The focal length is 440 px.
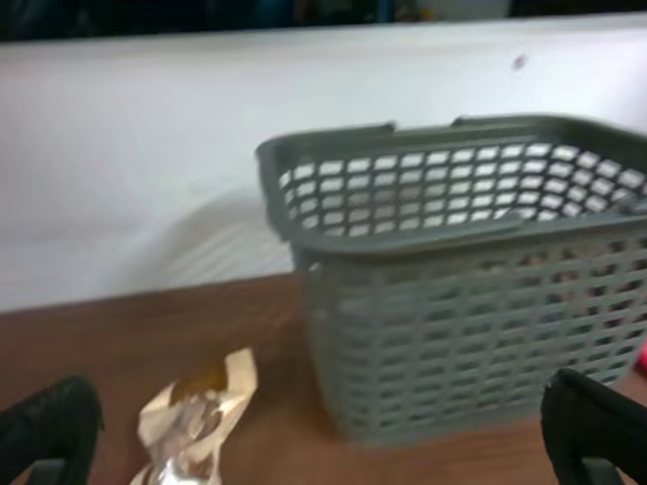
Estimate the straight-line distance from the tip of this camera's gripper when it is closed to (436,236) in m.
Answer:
0.222

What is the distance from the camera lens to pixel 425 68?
26.34 inches

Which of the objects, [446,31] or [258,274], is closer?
[446,31]

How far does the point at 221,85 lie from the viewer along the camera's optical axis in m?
0.624

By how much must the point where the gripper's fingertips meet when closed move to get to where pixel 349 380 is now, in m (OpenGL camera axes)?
(0.024, -0.093, -0.307)

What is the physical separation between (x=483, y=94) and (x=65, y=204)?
67.2 centimetres

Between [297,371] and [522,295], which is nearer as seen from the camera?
[522,295]

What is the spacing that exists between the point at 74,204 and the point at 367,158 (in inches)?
17.37

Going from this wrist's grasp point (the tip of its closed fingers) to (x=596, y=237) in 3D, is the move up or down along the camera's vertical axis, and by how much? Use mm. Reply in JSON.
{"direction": "up", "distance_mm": 38}

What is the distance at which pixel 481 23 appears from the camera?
659 mm

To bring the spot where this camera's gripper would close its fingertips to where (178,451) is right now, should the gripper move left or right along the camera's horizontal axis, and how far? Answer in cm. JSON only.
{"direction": "left", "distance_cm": 13.9}

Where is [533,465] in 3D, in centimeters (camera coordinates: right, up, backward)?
(21.3, -22.7, -43.7)

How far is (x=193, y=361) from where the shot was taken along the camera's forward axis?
23.35 inches

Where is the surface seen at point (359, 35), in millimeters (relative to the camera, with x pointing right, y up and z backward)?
(52, 299, -630)

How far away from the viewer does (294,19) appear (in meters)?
0.641

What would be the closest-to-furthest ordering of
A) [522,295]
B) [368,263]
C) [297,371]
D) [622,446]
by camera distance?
[622,446] < [368,263] < [522,295] < [297,371]

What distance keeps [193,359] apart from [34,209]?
33.0cm

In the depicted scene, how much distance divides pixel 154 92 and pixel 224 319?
0.344m

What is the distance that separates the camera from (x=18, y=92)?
22.81 inches

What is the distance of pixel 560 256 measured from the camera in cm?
34.4

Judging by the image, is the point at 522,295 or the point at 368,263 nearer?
the point at 368,263

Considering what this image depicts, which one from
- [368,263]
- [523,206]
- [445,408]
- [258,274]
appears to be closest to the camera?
[368,263]

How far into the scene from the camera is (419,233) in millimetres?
304

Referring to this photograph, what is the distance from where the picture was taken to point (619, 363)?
1.519 ft

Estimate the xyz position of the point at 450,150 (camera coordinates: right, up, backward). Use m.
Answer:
(0.172, 0.125, -0.588)

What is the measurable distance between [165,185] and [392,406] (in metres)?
0.465

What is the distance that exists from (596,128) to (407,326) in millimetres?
377
